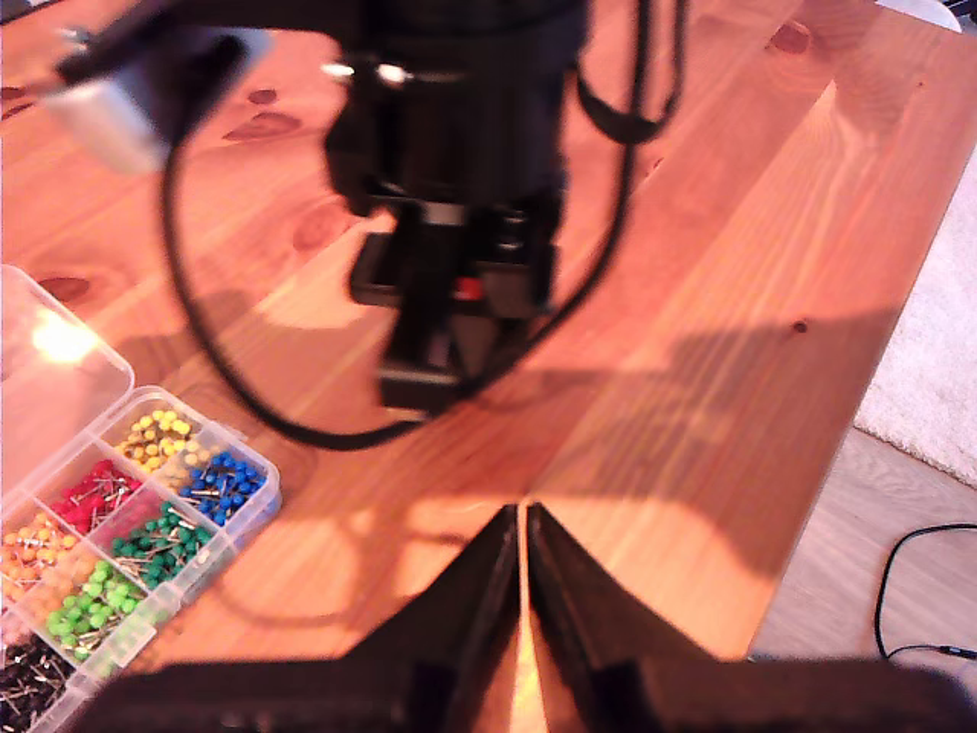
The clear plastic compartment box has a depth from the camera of 22.4 cm.
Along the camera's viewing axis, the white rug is 118.2 cm out.
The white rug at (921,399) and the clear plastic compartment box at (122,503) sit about 127.5 cm from each other.
